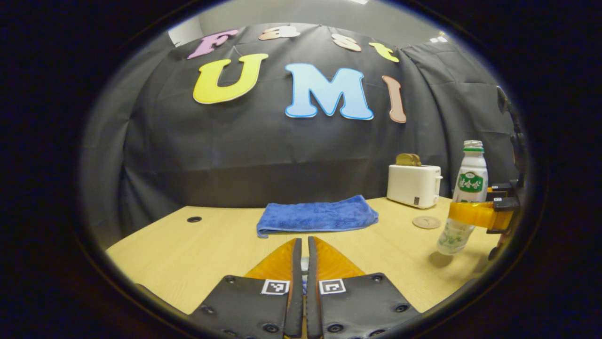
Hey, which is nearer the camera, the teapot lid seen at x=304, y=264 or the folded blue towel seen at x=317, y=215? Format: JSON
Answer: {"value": "teapot lid"}
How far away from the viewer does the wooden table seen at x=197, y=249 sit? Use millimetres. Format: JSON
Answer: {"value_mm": 250}
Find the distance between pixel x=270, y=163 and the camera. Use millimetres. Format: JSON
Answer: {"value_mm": 549}
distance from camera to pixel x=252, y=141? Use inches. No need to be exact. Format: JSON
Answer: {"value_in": 21}
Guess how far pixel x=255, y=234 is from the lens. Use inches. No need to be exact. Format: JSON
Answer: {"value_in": 14}
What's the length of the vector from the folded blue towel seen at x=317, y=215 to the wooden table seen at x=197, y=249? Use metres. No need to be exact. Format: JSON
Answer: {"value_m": 0.35}
